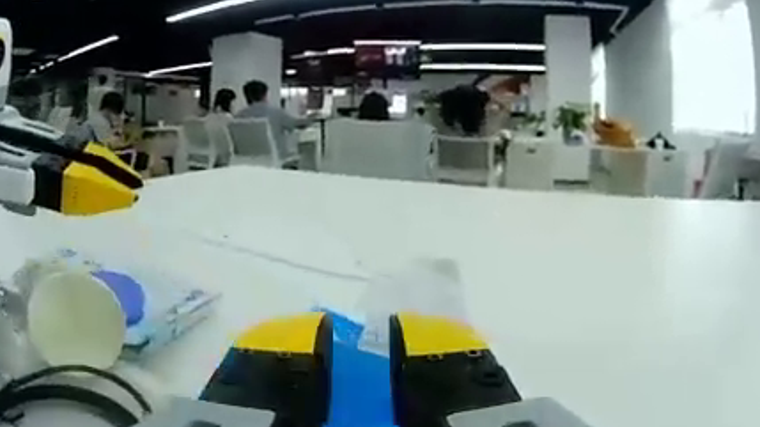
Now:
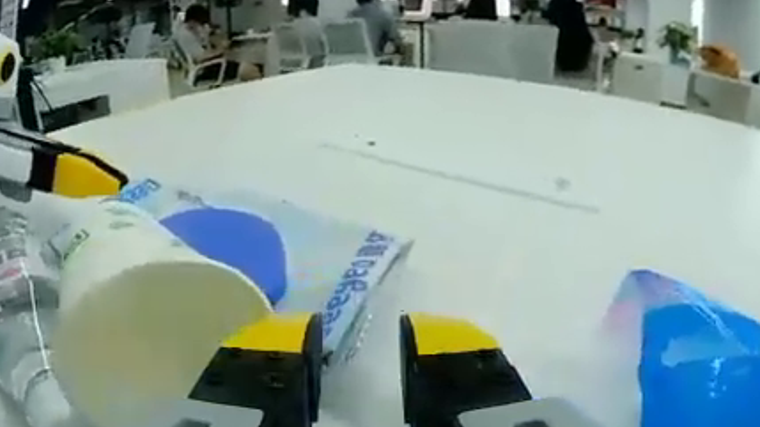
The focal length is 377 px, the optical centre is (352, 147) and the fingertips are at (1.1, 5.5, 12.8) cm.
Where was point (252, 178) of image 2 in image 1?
[141, 254]
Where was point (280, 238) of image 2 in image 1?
[143, 289]
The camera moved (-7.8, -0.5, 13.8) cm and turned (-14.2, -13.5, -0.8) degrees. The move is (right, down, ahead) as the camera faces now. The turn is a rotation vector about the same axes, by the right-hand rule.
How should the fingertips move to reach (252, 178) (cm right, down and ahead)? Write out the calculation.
Match in image 1: (141, 254)
Lens distortion: too large to triangulate
Estimated depth ≈ 34.0 cm
Right of the camera ≈ -9.3 cm
Down from the camera ≈ 2.9 cm
Offset = (right, down, depth) - fingertips = (-9.3, 2.9, 34.0) - (1.1, 5.5, 12.8) = (-10.4, -2.6, 21.2) cm
If I closed now, would that point be between the fingertips? no
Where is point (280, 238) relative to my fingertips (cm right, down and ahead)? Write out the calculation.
Match in image 1: (143, 289)
Lens distortion: too large to triangulate
Estimated depth ≈ 20.9 cm
Right of the camera ≈ -4.1 cm
Down from the camera ≈ 5.2 cm
Offset = (right, down, depth) - fingertips = (-4.1, 5.2, 20.9) - (1.1, 5.5, 12.8) = (-5.2, -0.3, 8.1) cm
If I closed now, would that point be between the fingertips? no
